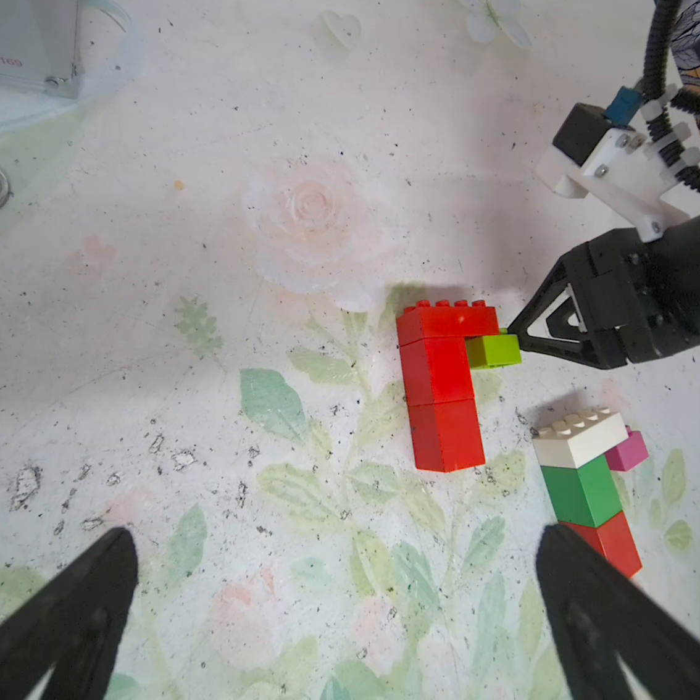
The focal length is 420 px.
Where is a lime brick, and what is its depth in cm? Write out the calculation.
Pixel: (493, 351)
Edges: (468, 355), (518, 347)
Size in pixels = sqrt((518 - 468)^2 + (355 - 347)^2) = 51 px
Physical size ≈ 3.6 cm
Distance from the camera = focal length * physical size / size in pixels = 420 * 3.6 / 51 = 29.6 cm
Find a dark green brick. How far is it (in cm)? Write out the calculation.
Pixel: (584, 495)
Edges: (552, 502), (613, 484)
Size in pixels = sqrt((613 - 552)^2 + (502 - 484)^2) = 64 px
Physical size ≈ 4.4 cm
Distance from the camera = focal length * physical size / size in pixels = 420 * 4.4 / 64 = 28.9 cm
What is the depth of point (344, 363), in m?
0.273
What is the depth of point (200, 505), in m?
0.222
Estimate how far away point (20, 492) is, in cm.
19.4
